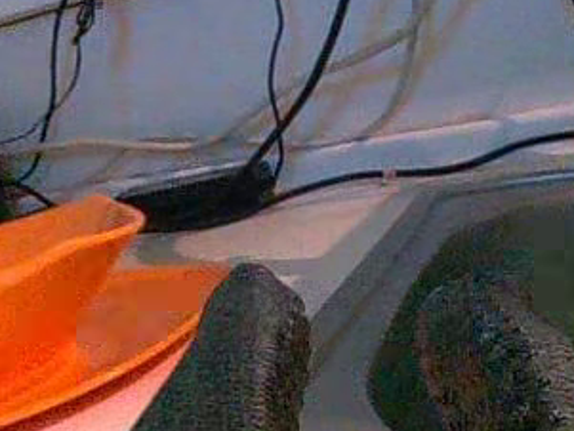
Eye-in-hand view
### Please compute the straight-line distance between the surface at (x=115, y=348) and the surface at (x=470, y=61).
Looks like 14.2 inches.

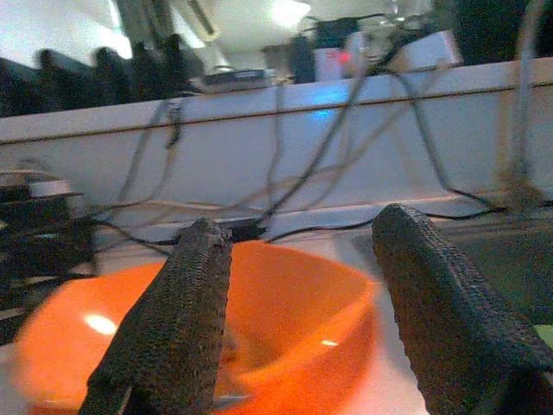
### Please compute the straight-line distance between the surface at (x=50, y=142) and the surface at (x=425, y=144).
Looks like 23.9 inches.

